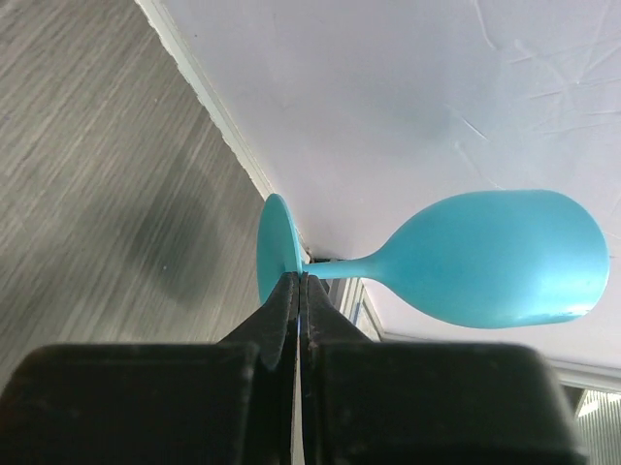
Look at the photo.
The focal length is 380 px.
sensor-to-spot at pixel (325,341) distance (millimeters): 82
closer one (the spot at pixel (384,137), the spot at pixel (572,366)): spot at pixel (384,137)
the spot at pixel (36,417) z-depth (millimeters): 31
